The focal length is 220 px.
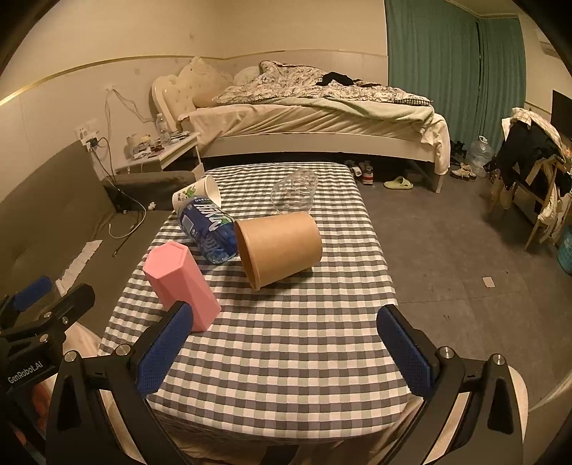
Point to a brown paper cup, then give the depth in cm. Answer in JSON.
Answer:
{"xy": [280, 249], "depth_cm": 23.8}

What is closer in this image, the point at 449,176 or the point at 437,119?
the point at 437,119

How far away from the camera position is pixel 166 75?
4.018 ft

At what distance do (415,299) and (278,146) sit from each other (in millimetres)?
1220

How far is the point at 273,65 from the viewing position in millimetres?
1531

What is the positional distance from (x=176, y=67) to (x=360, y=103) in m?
1.574

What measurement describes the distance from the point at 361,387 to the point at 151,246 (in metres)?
0.389

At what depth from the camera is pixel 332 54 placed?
1.947 meters

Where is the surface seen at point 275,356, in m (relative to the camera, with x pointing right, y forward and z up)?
(-0.010, 0.208, -0.122)

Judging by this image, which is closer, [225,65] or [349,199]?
[349,199]

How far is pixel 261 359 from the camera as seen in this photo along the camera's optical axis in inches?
8.11

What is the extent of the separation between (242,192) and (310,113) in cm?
107.5

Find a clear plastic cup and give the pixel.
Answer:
(294,190)

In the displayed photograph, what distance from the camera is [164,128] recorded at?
1.038 metres

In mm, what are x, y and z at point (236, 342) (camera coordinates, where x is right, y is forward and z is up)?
(-55, 222, -113)

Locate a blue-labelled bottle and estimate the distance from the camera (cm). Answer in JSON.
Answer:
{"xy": [211, 229], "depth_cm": 27.1}

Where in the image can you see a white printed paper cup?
(197, 193)

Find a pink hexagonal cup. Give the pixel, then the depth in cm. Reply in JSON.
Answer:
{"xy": [180, 286], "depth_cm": 19.2}

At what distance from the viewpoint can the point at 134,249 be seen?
0.668 m

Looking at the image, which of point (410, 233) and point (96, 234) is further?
point (410, 233)

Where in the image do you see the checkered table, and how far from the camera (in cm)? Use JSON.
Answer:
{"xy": [286, 357], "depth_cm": 20.7}

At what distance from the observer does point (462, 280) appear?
0.834m

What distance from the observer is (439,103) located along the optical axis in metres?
2.044
